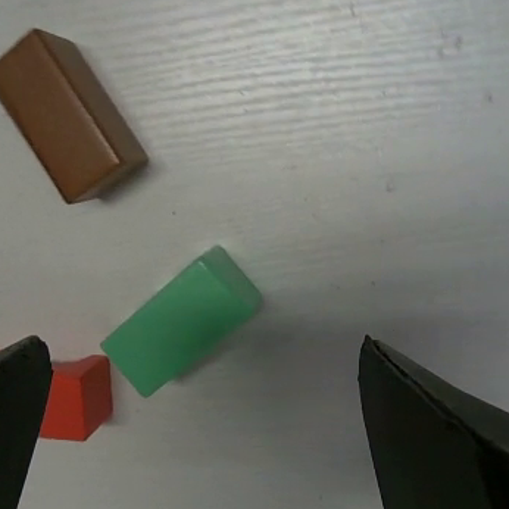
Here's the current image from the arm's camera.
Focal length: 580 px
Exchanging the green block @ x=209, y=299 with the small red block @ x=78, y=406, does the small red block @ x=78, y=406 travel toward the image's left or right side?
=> right
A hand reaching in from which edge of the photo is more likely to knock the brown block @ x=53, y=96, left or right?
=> left
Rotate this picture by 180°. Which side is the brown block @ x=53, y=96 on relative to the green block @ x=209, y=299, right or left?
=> right
